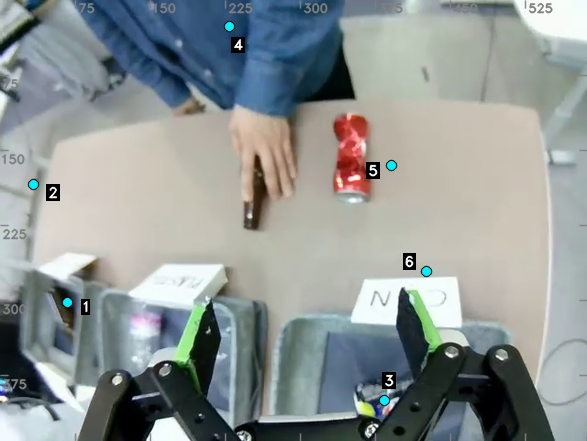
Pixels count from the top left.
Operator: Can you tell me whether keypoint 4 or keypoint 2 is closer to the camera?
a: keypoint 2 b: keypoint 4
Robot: b
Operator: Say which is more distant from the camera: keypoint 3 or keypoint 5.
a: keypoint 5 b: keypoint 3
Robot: a
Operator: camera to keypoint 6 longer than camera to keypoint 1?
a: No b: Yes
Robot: a
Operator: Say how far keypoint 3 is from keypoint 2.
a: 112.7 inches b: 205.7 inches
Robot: a
